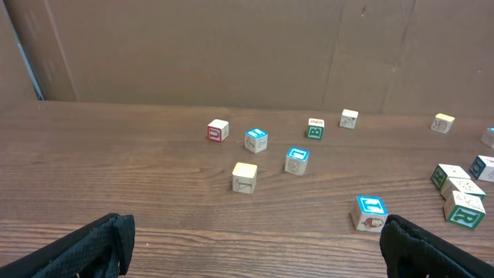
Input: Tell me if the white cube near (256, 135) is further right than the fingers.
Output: yes
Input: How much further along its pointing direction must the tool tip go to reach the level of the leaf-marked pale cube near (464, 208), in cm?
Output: 16.8 cm
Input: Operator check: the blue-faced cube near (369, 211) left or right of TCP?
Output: right
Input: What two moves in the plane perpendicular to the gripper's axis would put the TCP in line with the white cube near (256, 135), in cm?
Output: right 1.5 cm, down 11.4 cm
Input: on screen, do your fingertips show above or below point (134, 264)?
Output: above
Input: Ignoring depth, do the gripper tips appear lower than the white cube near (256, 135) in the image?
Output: yes
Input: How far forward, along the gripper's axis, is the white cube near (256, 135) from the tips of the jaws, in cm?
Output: 32.6 cm
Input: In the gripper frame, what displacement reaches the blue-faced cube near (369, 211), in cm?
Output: right 14.3 cm, down 13.2 cm, forward 15.5 cm
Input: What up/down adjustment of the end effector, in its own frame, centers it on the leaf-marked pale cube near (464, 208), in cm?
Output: down 13.8 cm
